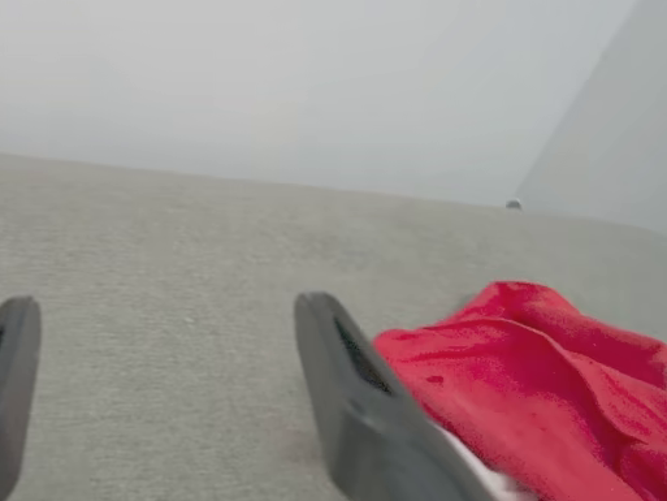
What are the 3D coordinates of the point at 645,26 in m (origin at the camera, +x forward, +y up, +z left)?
(0.881, 0.279, -0.379)

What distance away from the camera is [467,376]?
12.77 inches

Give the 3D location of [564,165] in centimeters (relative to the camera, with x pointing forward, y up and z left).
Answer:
(98.2, 12.0, -31.4)

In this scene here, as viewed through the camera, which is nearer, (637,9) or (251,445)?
(251,445)

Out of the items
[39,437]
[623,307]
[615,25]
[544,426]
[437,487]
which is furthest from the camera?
[615,25]

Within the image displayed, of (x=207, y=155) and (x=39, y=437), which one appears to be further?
(x=207, y=155)

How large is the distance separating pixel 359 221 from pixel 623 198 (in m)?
0.700

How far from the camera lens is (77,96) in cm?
54.2

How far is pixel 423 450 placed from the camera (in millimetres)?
75

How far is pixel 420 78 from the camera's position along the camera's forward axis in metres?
0.720

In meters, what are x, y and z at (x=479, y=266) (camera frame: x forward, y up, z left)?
(0.478, -0.010, -0.097)

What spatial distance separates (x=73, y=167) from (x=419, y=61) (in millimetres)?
420

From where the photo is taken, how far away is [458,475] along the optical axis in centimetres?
7.4

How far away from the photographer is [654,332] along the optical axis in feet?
1.613

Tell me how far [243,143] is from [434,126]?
236mm

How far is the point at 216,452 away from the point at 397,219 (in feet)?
0.907

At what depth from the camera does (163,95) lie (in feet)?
1.920

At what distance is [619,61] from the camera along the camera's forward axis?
898 mm

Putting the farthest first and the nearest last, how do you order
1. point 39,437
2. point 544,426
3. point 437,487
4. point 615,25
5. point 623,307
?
point 615,25
point 623,307
point 544,426
point 39,437
point 437,487

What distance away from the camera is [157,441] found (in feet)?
0.855

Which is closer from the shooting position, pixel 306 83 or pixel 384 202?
pixel 384 202

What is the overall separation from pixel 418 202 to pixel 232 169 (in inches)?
8.68

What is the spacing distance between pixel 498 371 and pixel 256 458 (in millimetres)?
125
